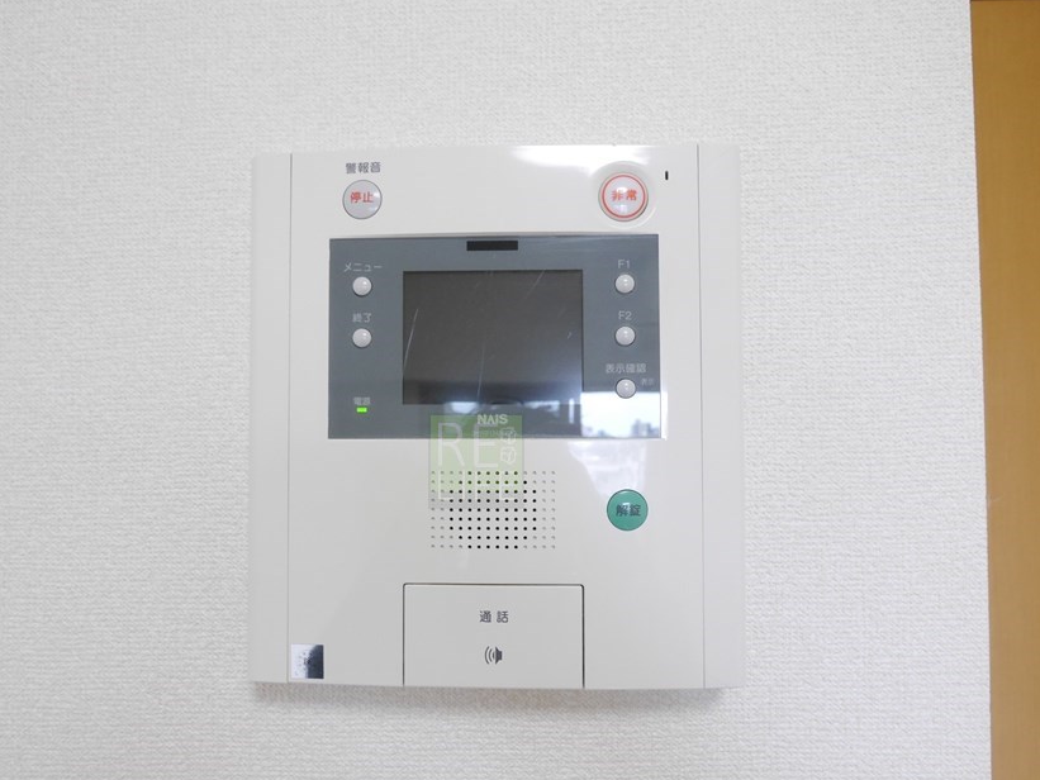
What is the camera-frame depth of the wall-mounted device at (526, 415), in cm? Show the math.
Edges: (495, 147), (495, 690)
Real size across the line of sight ~ 23.2 cm
Size in pixels = 690 - 147 = 543 px
Focal length ~ 520 px
Depth = focal length * real size / size in pixels = 520 * 23.2 / 543 = 22.2 cm
